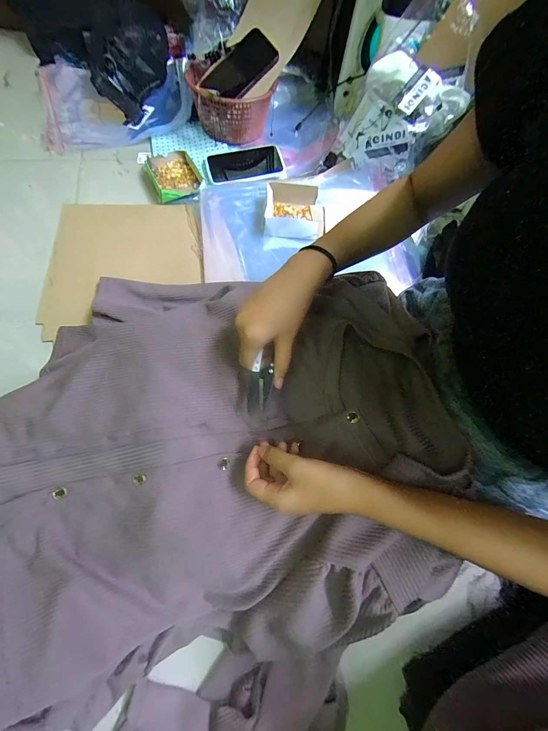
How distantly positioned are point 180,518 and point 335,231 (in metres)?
0.338

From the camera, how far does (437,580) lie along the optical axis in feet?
0.892

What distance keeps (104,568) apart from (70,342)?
0.327m

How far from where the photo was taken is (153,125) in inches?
27.37

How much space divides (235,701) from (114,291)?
563 mm

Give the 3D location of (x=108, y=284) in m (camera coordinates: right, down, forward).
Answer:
(-0.277, -0.135, 0.499)

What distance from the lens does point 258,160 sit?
68.9cm

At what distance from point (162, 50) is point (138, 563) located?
1.156 meters

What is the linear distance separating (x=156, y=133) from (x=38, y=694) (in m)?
0.922

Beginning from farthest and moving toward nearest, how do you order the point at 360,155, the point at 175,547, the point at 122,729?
the point at 360,155 > the point at 122,729 > the point at 175,547

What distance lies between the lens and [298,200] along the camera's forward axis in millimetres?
594

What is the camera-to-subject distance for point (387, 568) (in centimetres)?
28.0

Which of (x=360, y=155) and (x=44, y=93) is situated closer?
(x=360, y=155)

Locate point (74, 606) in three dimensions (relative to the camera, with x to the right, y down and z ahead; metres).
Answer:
(-0.188, 0.226, 0.280)

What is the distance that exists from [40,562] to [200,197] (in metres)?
0.622

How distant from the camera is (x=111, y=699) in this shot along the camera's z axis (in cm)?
32.9

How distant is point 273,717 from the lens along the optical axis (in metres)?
0.309

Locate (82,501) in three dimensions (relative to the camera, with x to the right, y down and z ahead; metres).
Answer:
(-0.193, 0.138, 0.301)

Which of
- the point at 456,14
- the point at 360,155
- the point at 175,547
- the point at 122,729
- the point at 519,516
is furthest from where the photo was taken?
the point at 360,155

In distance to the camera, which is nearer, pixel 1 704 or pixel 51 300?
pixel 1 704

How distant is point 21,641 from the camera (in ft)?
0.866

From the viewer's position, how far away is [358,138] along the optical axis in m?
0.586

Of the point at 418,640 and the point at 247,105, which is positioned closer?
the point at 418,640
